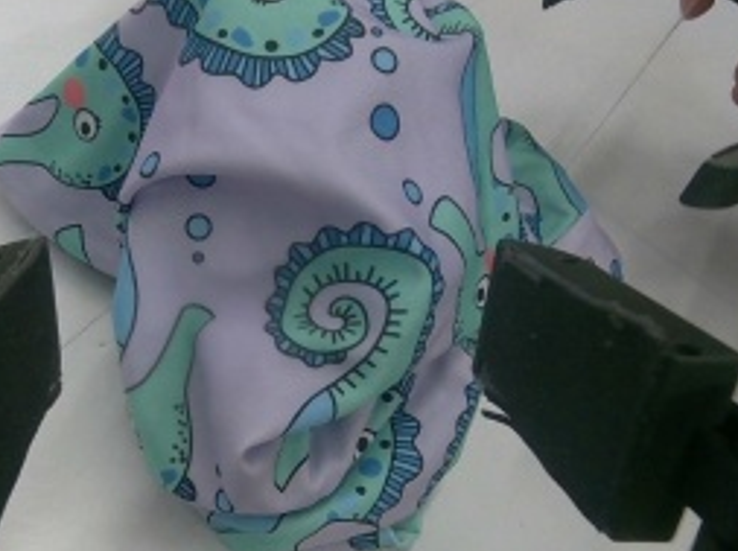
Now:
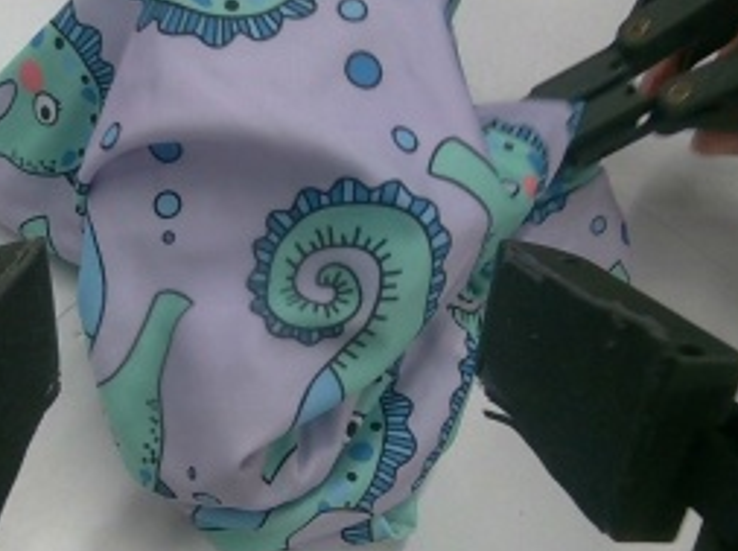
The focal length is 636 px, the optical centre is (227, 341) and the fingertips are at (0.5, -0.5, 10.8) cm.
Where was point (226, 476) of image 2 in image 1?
[239, 479]
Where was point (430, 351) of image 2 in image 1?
[439, 376]
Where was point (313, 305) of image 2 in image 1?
[322, 331]
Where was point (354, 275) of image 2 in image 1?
[363, 309]
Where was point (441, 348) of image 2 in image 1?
[450, 374]
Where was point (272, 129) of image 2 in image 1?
[299, 173]
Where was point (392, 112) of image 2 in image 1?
[405, 165]
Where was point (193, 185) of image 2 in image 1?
[223, 211]
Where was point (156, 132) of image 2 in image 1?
[193, 165]
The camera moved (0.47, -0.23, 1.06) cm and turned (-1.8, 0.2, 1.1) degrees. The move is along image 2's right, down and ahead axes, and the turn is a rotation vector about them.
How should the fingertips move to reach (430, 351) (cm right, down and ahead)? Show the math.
Same point in image 1: (439, 376)
Lens distortion: small
With the camera's turn undone = (439, 376) rotated by (1.8, -0.2, -1.1) degrees = (437, 352)
Shift in x = 437 - 430 = 7 px, too small to triangulate
Depth: about 16.9 cm
Right of the camera = (x - centre x) * depth / focal length = (430 - 227) * 16.9 / 636 = 5.4 cm
Down from the camera = (y - centre y) * depth / focal length = (351 - 341) * 16.9 / 636 = 0.3 cm
From the fingertips = (right, down, depth) - fingertips = (5.4, 0.3, 16.9) - (0.5, -0.5, 10.8) = (4.9, 0.8, 6.1) cm
Between the fingers? no
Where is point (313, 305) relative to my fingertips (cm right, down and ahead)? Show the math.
Same point in image 1: (322, 331)
Lens distortion: small, but the parallax is too slight for a reliable depth
Depth: about 13.6 cm
Right of the camera = (x - centre x) * depth / focal length = (313 - 227) * 13.6 / 636 = 1.8 cm
Down from the camera = (y - centre y) * depth / focal length = (305 - 341) * 13.6 / 636 = -0.8 cm
From the fingertips = (right, down, depth) - fingertips = (1.8, -0.8, 13.6) - (0.5, -0.5, 10.8) = (1.3, -0.3, 2.8) cm
Between the fingers? no
